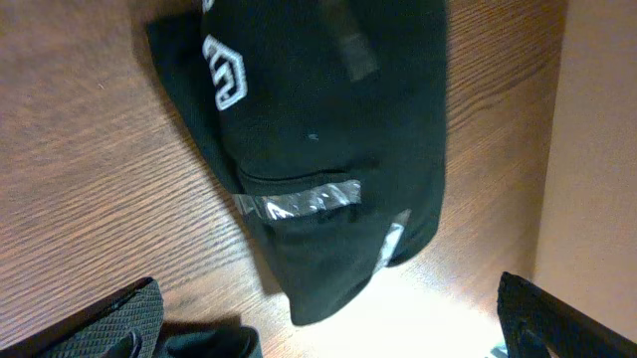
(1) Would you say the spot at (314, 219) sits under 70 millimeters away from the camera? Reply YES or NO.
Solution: NO
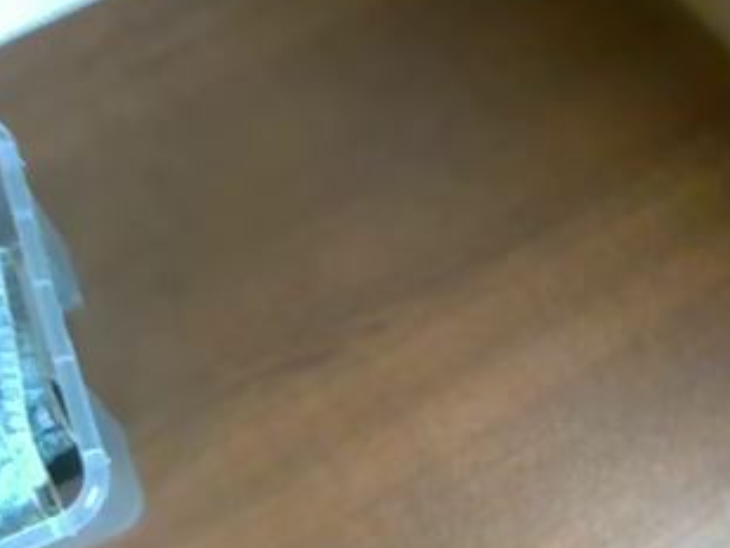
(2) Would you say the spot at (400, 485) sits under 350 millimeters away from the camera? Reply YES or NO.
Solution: NO
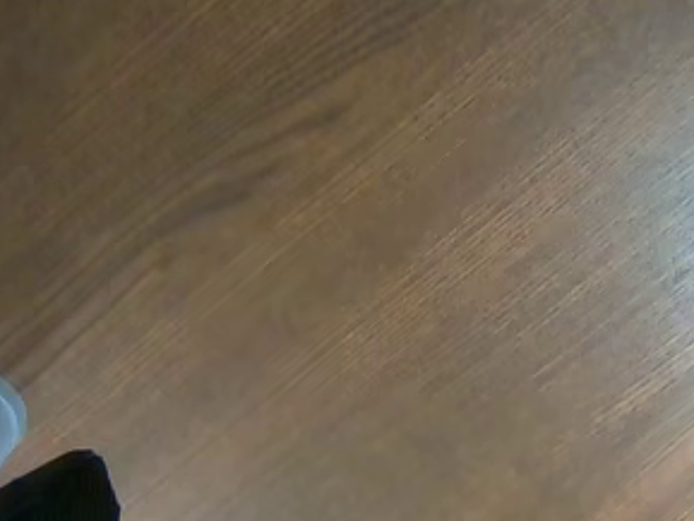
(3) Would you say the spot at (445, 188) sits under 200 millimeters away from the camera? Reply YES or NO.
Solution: NO
